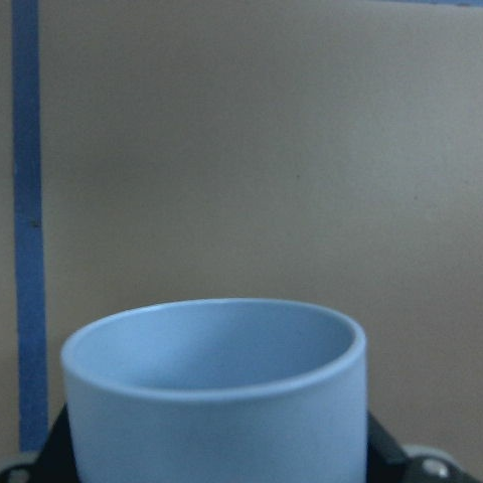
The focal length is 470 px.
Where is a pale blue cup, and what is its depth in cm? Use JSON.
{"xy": [222, 382], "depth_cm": 15.4}
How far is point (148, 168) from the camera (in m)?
0.18
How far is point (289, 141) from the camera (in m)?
0.18
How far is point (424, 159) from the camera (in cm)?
19.2
